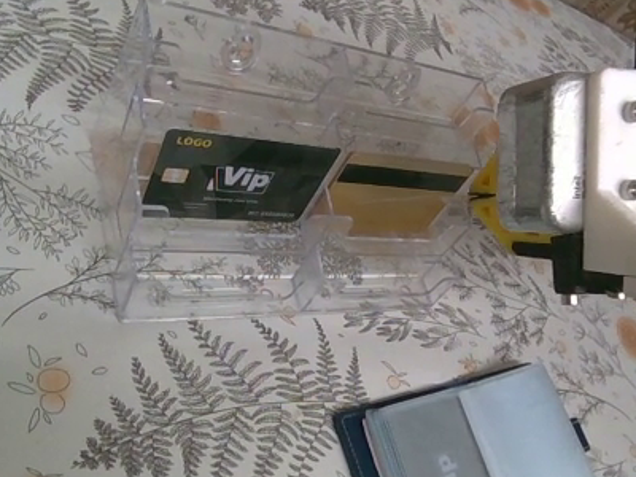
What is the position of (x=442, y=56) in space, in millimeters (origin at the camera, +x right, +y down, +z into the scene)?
(109, -158, 556)

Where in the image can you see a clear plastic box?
(210, 104)

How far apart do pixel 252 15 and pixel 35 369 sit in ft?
0.959

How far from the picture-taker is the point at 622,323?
49.5 cm

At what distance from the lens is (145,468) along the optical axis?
0.258 m

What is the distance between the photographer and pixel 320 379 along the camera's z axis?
1.065 ft

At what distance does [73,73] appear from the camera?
34.6cm

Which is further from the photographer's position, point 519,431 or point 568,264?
point 519,431

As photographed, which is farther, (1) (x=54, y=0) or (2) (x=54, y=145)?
(1) (x=54, y=0)

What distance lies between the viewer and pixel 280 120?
297 mm

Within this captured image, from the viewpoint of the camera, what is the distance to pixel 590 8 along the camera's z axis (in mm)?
818

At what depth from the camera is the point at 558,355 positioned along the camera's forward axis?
0.434 meters

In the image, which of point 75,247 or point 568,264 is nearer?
point 568,264

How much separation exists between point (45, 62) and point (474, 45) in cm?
39.9

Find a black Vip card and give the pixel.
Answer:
[242, 177]

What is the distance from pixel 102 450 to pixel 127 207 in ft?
0.360

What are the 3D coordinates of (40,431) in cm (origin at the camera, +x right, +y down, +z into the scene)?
(-11.3, 7.8, 24.6)

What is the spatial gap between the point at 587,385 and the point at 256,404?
0.263m

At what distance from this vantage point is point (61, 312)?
0.275 m
